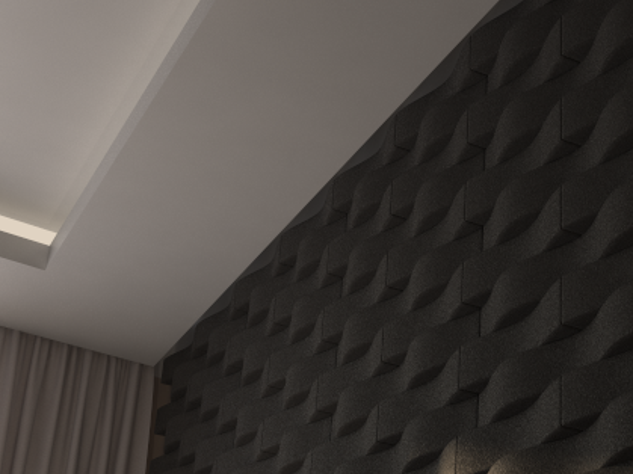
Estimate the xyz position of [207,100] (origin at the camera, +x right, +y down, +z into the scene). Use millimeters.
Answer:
(-268, -347, 3541)

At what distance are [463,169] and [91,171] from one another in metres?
1.59

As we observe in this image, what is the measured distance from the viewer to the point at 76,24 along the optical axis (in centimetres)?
362

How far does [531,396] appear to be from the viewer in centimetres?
248

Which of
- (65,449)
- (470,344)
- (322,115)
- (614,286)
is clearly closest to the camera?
(614,286)

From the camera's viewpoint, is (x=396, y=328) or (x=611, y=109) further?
(x=396, y=328)

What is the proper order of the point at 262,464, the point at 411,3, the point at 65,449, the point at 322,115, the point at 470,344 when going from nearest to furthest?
the point at 470,344, the point at 411,3, the point at 322,115, the point at 262,464, the point at 65,449

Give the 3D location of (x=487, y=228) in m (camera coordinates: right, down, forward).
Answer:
(0.37, -0.02, 2.91)

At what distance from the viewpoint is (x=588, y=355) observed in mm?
2374

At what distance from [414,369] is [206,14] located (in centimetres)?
96

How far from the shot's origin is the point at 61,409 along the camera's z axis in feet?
16.5

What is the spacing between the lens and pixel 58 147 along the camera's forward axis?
13.7 ft

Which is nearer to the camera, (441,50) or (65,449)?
(441,50)

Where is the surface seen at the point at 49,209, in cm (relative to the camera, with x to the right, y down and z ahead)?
(-85, -8, 455)

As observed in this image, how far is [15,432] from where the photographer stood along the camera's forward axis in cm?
494

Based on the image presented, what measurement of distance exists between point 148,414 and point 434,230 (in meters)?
2.30

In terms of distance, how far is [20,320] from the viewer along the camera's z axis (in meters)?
4.94

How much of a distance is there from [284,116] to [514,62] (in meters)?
0.85

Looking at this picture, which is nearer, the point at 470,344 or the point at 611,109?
the point at 611,109

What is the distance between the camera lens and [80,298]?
15.5ft

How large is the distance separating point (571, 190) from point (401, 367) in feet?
2.68

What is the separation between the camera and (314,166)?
3.79 meters

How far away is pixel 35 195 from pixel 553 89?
7.26 feet
